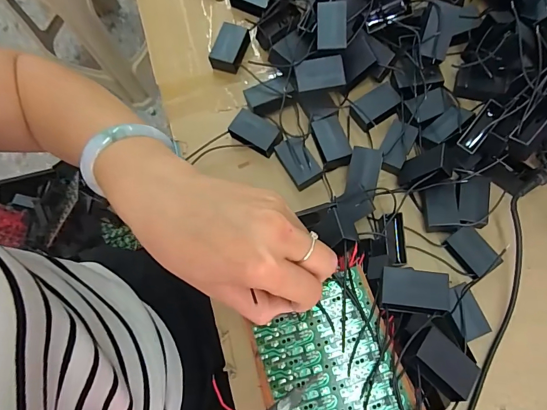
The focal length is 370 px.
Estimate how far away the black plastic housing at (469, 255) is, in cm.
35.1
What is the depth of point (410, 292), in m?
0.27
